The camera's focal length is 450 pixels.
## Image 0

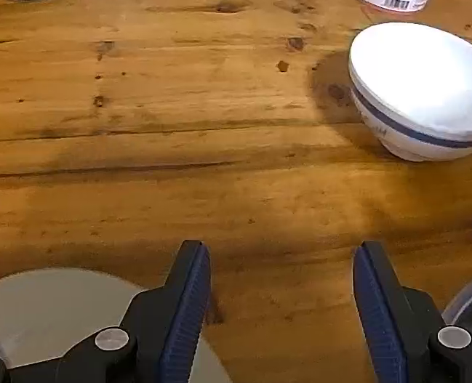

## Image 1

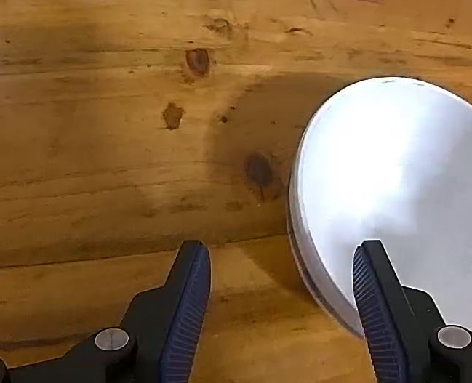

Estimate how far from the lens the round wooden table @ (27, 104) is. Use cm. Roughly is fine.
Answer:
Relative to the camera, the round wooden table @ (27, 104) sits at a depth of 19 cm.
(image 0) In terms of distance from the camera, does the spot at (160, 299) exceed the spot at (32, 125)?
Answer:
No
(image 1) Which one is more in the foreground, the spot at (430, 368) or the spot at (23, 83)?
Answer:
When the spot at (430, 368) and the spot at (23, 83) are compared by distance to the camera, the closer is the spot at (430, 368).
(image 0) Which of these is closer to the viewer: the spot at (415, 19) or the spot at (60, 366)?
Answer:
Depth-wise, of the spot at (415, 19) and the spot at (60, 366), the nearer is the spot at (60, 366).
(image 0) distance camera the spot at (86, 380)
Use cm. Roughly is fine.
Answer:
The distance from the camera to the spot at (86, 380) is 7 cm.
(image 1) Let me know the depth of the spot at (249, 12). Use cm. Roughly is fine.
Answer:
Along the camera's viewing axis, the spot at (249, 12) is 24 cm out.
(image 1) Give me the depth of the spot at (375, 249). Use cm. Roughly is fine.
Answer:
The depth of the spot at (375, 249) is 11 cm.
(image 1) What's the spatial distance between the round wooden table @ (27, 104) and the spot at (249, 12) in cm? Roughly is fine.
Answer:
The actual distance between the round wooden table @ (27, 104) and the spot at (249, 12) is close to 13 cm.
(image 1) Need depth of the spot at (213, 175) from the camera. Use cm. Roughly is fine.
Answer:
From the lens, the spot at (213, 175) is about 20 cm away.
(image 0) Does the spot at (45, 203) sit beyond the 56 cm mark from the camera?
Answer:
No
